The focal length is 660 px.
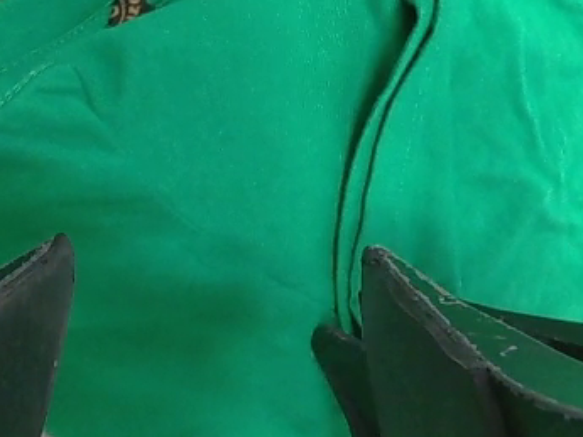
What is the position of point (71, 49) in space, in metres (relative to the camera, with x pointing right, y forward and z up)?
(-0.058, 0.169, 0.045)

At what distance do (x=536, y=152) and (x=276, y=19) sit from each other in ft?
0.486

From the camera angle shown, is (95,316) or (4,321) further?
(95,316)

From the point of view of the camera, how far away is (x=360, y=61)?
227 millimetres

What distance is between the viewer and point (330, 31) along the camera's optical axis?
21.7cm

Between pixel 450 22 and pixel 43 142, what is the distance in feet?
0.514

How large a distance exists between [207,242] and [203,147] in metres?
0.030

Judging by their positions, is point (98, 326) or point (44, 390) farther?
point (98, 326)

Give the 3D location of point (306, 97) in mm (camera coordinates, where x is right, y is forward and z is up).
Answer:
(5, 217, 40)

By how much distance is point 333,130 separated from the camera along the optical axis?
22.7cm

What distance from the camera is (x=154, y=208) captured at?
19.2 cm

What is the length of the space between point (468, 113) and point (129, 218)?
14.6 centimetres

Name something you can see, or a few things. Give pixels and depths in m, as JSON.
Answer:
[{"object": "small dark label", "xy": [125, 2], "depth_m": 0.175}]

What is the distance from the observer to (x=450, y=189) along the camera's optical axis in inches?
10.51

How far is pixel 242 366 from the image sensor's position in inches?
8.74

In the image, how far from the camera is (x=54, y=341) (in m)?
0.135

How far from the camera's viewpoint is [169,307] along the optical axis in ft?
0.662

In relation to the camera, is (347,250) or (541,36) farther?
(541,36)
